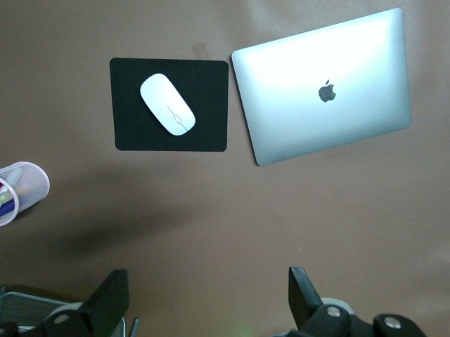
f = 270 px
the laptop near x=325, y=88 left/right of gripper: Right.
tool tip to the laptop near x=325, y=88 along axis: 0.340 m.
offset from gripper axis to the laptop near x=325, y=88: 0.187 m right, 0.183 m up.
